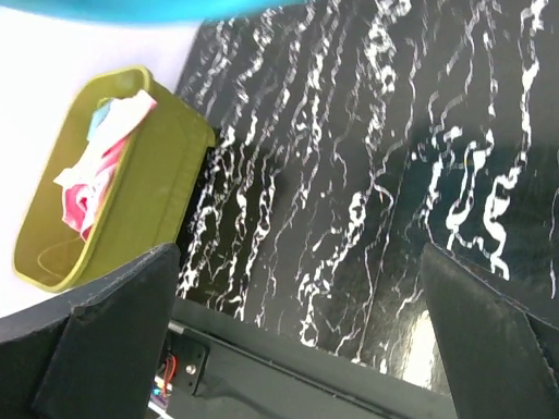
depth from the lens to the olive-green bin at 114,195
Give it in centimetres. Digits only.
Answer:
62.9
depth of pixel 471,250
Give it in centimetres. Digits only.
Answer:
44.4
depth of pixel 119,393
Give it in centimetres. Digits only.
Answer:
10.6
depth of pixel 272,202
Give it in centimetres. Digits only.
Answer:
65.0
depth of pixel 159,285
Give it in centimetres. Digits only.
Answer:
13.4
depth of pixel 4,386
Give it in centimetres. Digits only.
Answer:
6.7
